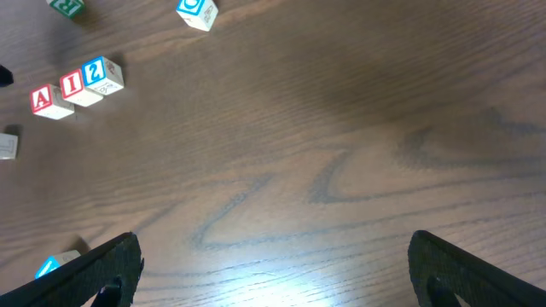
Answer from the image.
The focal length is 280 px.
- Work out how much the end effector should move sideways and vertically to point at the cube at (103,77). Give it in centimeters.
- Left 18.9 centimetres, then up 2.0 centimetres
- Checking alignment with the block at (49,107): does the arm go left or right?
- Left
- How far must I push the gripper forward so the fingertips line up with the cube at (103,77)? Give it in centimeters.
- Roughly 24.2 centimetres
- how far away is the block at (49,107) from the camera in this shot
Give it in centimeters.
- Roughly 32.0 centimetres
